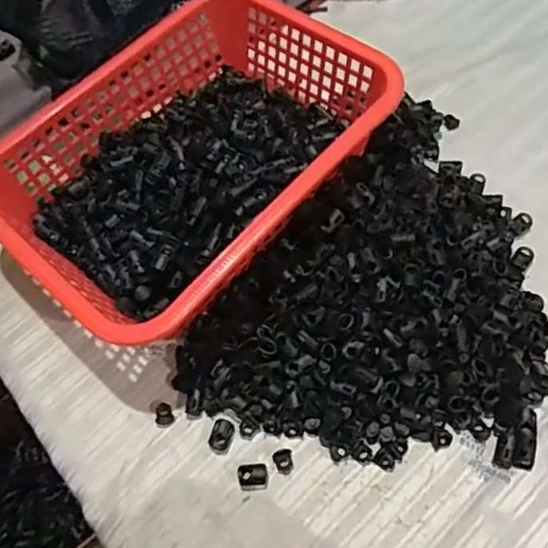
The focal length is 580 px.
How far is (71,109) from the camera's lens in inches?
18.75

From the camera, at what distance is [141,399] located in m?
0.43

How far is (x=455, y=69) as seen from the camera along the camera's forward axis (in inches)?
21.98

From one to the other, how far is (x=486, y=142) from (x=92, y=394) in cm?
38.7

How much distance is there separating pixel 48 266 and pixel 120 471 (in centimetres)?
14.8

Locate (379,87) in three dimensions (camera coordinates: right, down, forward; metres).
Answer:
(0.082, -0.146, 0.453)

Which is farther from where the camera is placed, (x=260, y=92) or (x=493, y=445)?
(x=260, y=92)

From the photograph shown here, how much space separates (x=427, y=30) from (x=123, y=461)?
494 millimetres

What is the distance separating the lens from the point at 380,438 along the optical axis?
39.3 centimetres

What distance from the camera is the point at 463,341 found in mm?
401

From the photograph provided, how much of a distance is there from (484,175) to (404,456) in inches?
9.68

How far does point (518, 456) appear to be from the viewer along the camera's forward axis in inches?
14.75

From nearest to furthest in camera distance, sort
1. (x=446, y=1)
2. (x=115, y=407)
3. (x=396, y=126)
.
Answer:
(x=115, y=407)
(x=396, y=126)
(x=446, y=1)

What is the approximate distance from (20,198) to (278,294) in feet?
0.74

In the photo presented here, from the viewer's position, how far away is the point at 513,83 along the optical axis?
0.54 metres

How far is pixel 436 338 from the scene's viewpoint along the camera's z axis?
1.306ft

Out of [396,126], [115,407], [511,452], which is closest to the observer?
[511,452]

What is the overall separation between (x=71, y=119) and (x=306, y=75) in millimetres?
204

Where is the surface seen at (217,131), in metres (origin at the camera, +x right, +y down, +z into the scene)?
(-0.048, -0.121, 0.500)

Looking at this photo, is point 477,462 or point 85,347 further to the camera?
point 85,347

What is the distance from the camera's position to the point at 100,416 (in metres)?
0.42

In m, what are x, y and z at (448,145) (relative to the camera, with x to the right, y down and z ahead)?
(0.154, -0.113, 0.508)
